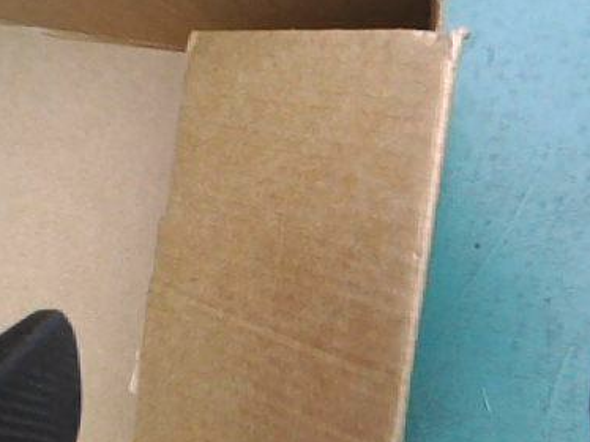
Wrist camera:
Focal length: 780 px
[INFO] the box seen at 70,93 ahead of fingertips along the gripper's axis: 19.8 cm.
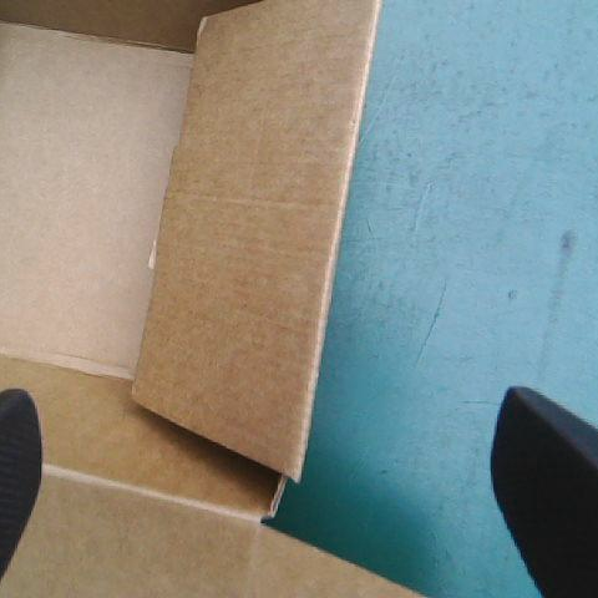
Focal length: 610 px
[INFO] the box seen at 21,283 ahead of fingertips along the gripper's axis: 20.5 cm.
